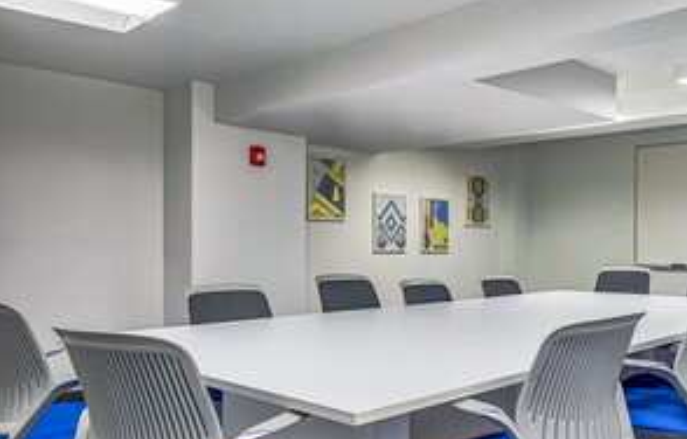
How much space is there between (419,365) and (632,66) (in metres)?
3.49

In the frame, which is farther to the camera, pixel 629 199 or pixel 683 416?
pixel 629 199

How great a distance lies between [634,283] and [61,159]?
15.0ft

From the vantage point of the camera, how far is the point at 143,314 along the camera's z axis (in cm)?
549

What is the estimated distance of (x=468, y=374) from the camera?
1.97 metres

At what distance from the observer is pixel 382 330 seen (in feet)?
10.2

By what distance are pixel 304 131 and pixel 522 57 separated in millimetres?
2617

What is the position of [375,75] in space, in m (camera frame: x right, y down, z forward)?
(0.23, -0.86, 3.96)

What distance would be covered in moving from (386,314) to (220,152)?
7.12 feet

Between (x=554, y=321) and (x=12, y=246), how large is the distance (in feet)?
12.0

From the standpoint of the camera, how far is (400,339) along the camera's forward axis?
2781 mm

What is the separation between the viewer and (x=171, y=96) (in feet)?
18.1

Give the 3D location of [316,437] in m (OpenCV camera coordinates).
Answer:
(-0.08, 0.82, 2.48)

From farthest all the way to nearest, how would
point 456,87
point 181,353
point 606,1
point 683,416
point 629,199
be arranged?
point 629,199
point 456,87
point 606,1
point 683,416
point 181,353

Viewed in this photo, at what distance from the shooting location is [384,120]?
500 cm

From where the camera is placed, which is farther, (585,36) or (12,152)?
(12,152)

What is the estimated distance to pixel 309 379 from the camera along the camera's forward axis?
1991mm

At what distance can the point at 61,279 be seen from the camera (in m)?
5.12

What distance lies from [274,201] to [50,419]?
10.4ft

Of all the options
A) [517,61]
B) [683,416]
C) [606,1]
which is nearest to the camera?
[683,416]

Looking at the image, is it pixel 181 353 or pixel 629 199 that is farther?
pixel 629 199

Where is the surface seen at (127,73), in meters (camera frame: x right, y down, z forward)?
(-1.45, -1.03, 5.06)

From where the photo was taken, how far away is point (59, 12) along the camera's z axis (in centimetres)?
358
